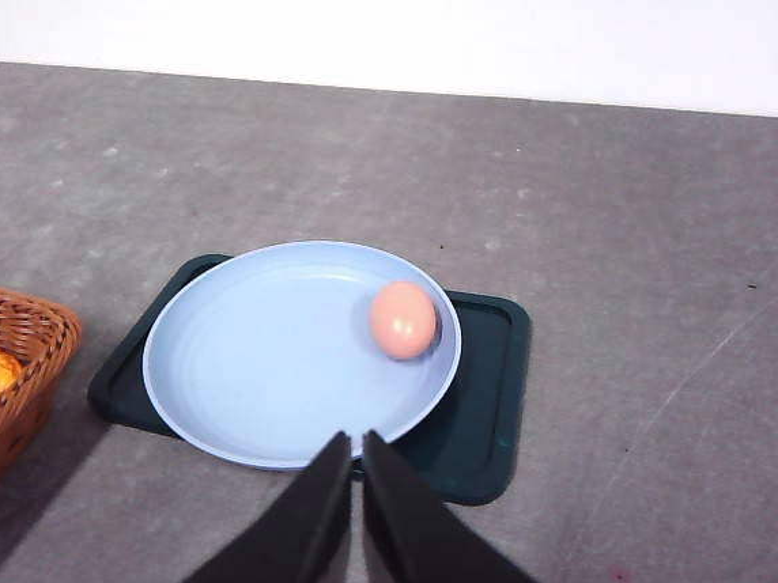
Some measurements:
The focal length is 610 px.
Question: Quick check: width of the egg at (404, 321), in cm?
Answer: roughly 4.2 cm

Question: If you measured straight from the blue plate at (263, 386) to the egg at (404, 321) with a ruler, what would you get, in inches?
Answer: roughly 3.9 in

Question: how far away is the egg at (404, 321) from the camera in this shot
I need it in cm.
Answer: roughly 37.9 cm

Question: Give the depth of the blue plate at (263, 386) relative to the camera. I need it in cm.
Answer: roughly 39.2 cm

